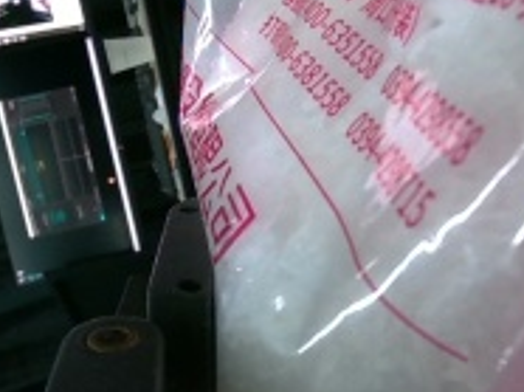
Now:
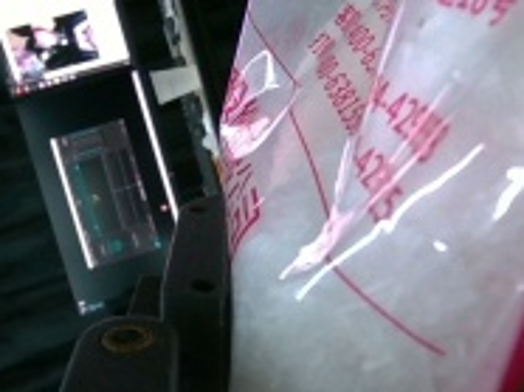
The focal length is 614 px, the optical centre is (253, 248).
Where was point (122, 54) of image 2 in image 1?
[76, 19]
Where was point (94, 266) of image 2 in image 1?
[35, 235]
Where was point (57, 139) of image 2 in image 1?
[4, 102]
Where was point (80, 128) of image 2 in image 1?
[28, 92]
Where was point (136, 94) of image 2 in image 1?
[89, 62]
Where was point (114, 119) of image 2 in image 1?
[64, 86]
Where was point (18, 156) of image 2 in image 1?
out of view
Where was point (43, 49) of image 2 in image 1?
out of view
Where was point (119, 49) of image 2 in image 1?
[74, 13]
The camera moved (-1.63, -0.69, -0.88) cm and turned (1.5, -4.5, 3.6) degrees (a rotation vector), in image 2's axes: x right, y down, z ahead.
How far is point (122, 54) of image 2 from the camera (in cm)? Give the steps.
Same point in image 1: (76, 19)
Lens distortion: small
Corrected for the turn = (76, 19) rotated by (-1.5, 4.5, -3.6) degrees = (115, 51)
Shift in x = 115 − 122 = -7 px, too small to triangulate
Depth ≈ 166.6 cm
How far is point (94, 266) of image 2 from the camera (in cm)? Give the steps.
Same point in image 1: (35, 235)
Lens distortion: small
Corrected for the turn = (35, 235) rotated by (-1.5, 4.5, -3.6) degrees = (88, 263)
Shift in x = 88 − 94 = -6 px, too small to triangulate
Depth ≈ 179.9 cm
